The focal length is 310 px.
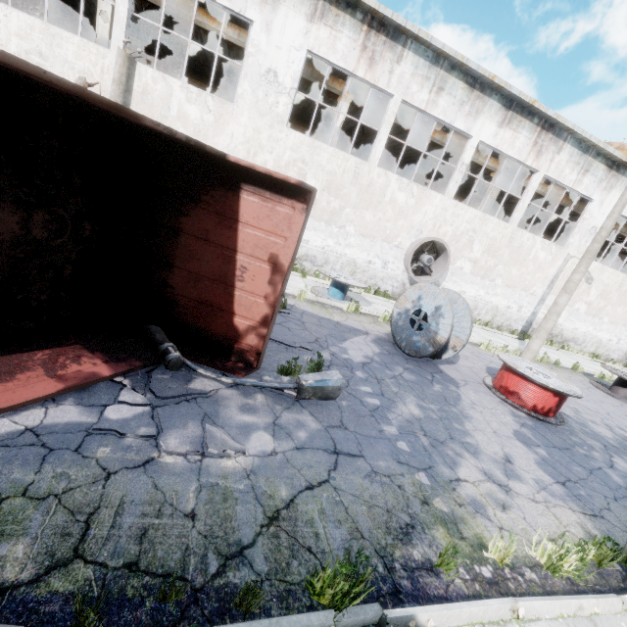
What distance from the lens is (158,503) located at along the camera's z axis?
2.86 meters

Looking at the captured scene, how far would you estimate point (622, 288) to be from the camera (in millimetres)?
18969

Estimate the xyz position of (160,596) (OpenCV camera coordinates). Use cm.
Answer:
(-107, 198, 219)

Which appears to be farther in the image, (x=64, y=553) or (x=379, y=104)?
(x=379, y=104)

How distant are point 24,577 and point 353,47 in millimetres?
15439

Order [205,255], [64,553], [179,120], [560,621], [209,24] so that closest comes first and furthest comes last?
1. [64,553]
2. [560,621]
3. [205,255]
4. [179,120]
5. [209,24]

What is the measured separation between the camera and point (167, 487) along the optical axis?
3.03 meters

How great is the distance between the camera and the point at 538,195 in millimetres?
26562

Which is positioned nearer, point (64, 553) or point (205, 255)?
point (64, 553)

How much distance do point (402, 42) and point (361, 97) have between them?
10.4 feet

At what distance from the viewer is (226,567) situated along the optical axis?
8.43ft

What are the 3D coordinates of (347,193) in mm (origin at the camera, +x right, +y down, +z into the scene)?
(1463, -5195, 13570)

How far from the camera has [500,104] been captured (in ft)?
44.2

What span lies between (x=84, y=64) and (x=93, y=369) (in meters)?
11.9

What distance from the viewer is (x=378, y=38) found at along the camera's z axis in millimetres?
11703

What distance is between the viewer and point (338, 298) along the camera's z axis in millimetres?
12078

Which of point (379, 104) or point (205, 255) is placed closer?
point (205, 255)

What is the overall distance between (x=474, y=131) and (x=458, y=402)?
41.0ft

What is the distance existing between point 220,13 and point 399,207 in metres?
13.1

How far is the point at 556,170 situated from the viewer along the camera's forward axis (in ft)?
49.9

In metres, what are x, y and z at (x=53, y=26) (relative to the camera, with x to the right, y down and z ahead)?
(-8.16, -8.99, 9.84)

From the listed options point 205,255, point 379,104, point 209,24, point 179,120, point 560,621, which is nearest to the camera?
point 560,621

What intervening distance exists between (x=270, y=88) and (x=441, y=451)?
12.9 m
